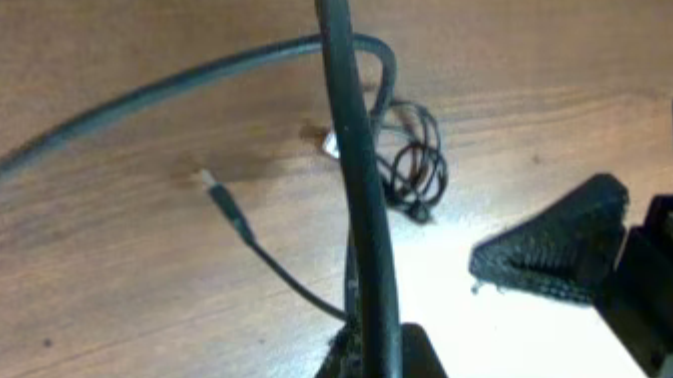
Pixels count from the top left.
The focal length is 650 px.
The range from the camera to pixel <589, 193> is 28.9 centimeters.
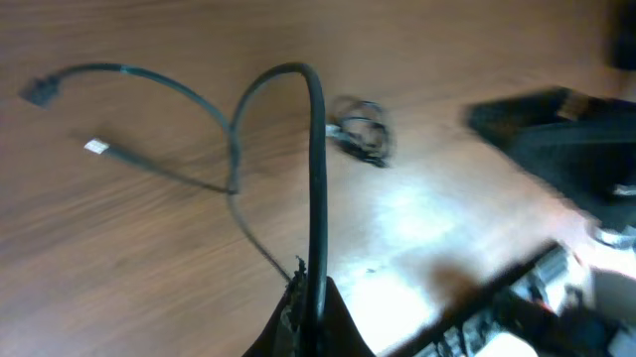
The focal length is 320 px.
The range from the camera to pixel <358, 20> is 37.7 centimeters.
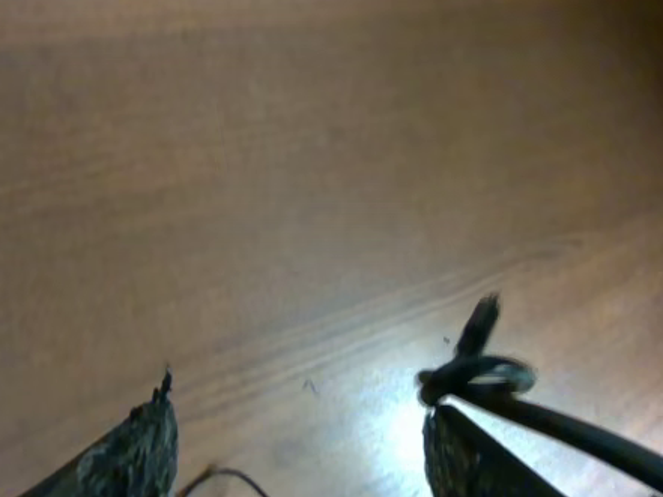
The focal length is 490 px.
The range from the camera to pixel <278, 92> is 38.5 centimeters.
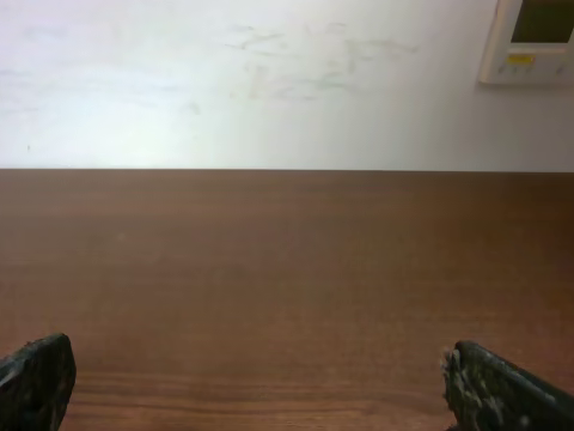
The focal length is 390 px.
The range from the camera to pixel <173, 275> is 38.0 centimeters.
